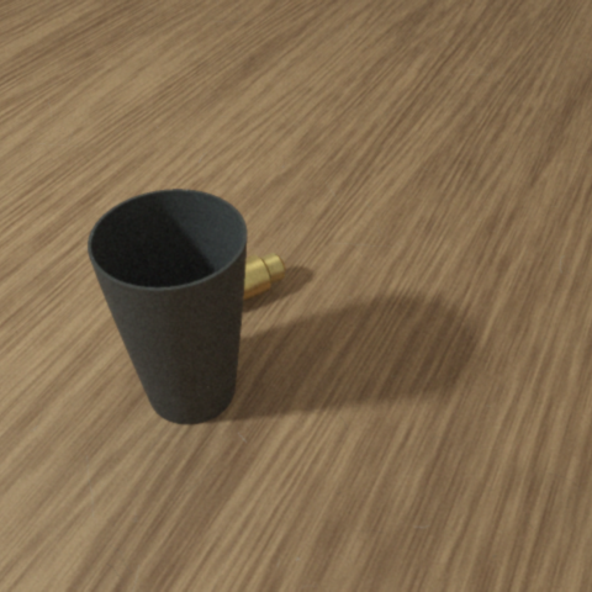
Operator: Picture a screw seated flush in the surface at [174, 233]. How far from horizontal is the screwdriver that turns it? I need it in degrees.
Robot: 5 deg
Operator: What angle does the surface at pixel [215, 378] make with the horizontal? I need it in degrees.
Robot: 84 deg
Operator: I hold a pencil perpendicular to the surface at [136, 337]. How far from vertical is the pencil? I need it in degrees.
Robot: 84 deg
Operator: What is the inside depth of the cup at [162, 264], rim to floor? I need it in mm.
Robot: 98 mm
